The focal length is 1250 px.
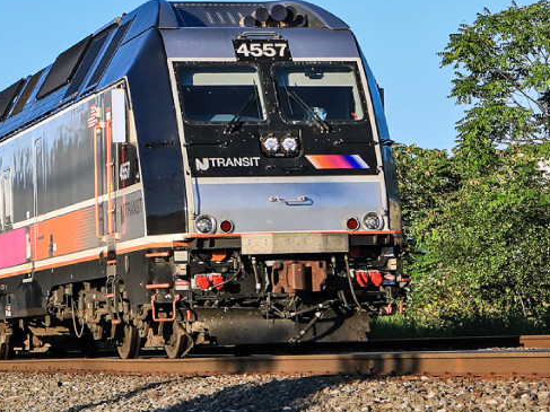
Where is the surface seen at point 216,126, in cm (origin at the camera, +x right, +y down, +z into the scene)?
(-64, -86, 1365)

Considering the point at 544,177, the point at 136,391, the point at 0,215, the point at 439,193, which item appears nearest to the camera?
the point at 136,391

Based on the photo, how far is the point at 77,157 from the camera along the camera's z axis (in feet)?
49.0

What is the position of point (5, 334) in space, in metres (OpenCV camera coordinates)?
(-4.15, 1.99, 19.13)

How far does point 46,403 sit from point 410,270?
54.3 ft

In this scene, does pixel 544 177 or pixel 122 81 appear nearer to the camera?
pixel 122 81

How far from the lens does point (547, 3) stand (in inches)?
1254

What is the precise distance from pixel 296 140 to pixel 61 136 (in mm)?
3426

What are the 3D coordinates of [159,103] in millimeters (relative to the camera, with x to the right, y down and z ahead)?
(-1250, -1117, 13562)

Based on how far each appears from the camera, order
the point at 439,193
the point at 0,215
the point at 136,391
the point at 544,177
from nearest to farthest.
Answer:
1. the point at 136,391
2. the point at 0,215
3. the point at 544,177
4. the point at 439,193

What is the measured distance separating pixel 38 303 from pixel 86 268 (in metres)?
1.98

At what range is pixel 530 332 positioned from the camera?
71.5ft

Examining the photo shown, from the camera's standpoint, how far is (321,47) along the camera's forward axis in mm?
14485

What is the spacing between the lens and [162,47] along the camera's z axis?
13894mm

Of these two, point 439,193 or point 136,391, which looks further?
point 439,193

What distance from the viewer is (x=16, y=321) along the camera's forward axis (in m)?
18.7

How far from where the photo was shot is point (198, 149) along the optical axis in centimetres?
1342

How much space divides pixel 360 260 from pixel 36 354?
9.88 meters

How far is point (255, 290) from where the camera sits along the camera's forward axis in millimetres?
13333

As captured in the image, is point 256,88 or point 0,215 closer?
point 256,88

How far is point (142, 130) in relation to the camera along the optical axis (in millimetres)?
13401

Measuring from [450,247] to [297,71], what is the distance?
43.3 ft

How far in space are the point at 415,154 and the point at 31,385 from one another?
21.9 meters
